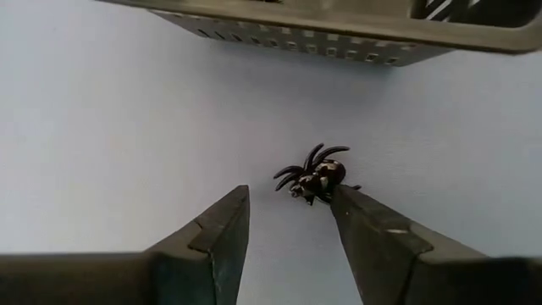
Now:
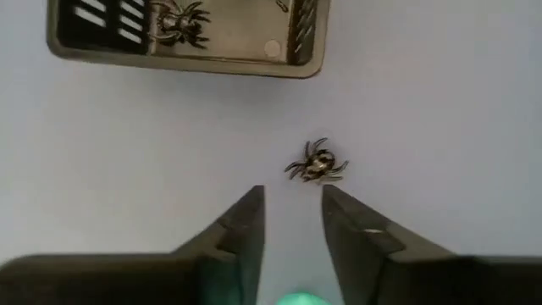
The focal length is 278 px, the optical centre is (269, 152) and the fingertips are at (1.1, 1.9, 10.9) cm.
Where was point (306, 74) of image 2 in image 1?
[523, 47]
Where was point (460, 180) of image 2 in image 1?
out of view
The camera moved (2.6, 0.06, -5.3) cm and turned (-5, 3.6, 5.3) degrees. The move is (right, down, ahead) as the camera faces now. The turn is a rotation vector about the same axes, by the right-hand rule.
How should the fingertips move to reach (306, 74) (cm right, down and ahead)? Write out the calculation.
In image 1: (523, 47)
Lens distortion: small
With the camera's turn undone = (523, 47) rotated by (5, -3.6, -5.3) degrees = (490, 2)
Disparity in x = 490 - 306 = 184 px
Pixels from centre = 490 - 269 = 221 px
Depth = (focal length * move right - pixels from centre * move ahead) / disparity = (278 * 2.6 - 221 * (-5.3)) / 184 = (722.8 - (-1171.3)) / 184 = 1894.1 / 184 = 10.3 cm
Right of the camera = (x - centre x) * depth / focal length = (306 - 269) * 10.3 / 278 = 1.4 cm
Down from the camera = (y - centre y) * depth / focal length = (74 - 152) * 10.3 / 278 = -2.9 cm
Offset = (right, down, depth) - fingertips = (1.4, -2.9, 10.3) - (1.1, 1.9, 10.9) = (0.3, -4.8, -0.6) cm
Is that point where the fingertips would close? no
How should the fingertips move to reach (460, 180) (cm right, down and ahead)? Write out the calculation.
In image 1: out of view, so can't triangulate
Estimated depth ~ 15.2 cm
Right of the camera ~ 10.6 cm
Down from the camera ~ 1.5 cm
Offset = (right, down, depth) - fingertips = (10.6, 1.5, 15.2) - (1.1, 1.9, 10.9) = (9.5, -0.4, 4.3) cm
Is that point where the fingertips would close? no
